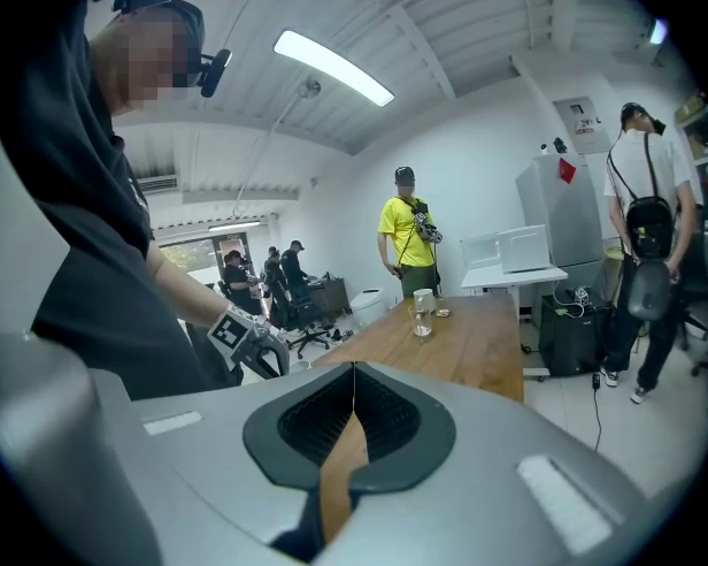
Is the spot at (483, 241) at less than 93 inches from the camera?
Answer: Yes
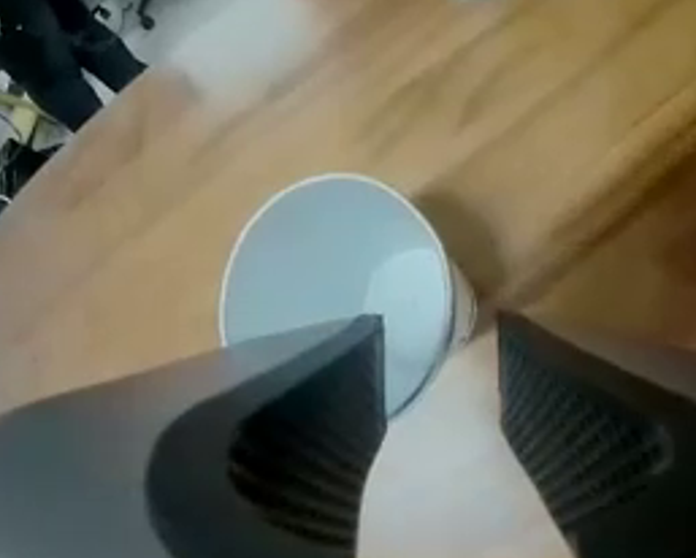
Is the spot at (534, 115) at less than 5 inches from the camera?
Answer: No
